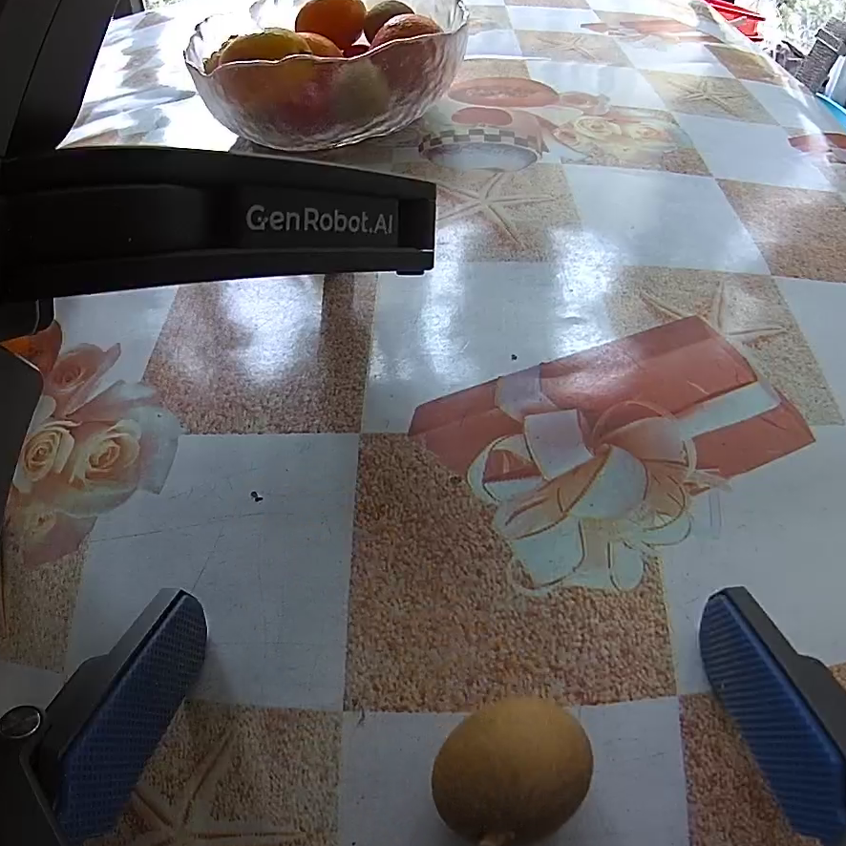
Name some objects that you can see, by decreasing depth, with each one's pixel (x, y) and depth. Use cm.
orange fruit: [410, 25], 19.8 cm
orange fruit: [272, 44], 17.8 cm

